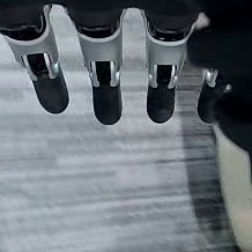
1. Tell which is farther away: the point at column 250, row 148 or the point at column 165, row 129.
the point at column 165, row 129
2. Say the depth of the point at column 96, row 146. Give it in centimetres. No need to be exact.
67 centimetres
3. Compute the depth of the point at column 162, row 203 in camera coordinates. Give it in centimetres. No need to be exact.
65 centimetres
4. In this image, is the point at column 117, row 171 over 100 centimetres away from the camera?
nope
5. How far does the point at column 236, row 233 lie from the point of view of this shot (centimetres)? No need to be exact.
64 centimetres
